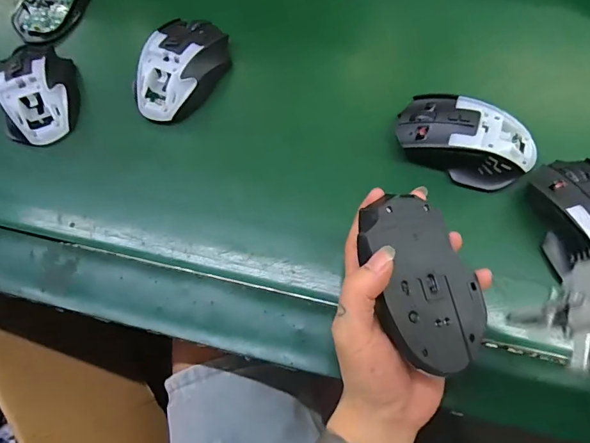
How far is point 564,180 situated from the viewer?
0.337 metres

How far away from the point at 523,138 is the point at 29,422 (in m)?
0.550

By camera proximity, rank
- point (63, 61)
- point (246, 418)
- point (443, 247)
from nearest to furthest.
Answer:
point (443, 247)
point (246, 418)
point (63, 61)

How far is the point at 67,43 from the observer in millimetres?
449

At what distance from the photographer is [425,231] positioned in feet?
0.934

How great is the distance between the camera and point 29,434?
16.94 inches

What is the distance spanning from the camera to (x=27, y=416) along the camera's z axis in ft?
1.440

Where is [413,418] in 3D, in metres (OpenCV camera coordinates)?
(0.074, 0.124, 0.267)

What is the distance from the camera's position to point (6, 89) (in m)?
0.398

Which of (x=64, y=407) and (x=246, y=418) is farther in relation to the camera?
(x=64, y=407)

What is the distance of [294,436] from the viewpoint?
0.380 meters

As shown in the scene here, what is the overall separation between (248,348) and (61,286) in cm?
16.3

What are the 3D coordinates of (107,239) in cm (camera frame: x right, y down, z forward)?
(-16.4, 1.5, 37.2)

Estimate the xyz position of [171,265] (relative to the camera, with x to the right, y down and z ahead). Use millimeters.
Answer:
(-103, 37, 355)

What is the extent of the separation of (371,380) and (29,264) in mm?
294

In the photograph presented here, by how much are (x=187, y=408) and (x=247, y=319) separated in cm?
12.4

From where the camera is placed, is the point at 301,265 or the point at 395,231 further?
the point at 301,265

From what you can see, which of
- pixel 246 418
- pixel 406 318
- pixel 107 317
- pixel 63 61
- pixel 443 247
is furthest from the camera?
pixel 63 61

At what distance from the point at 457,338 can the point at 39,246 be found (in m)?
0.339

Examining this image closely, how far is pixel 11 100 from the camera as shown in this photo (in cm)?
39.6

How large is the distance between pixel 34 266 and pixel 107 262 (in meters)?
0.059

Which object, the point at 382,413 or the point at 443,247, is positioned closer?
the point at 382,413

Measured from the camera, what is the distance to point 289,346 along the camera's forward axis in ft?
1.054
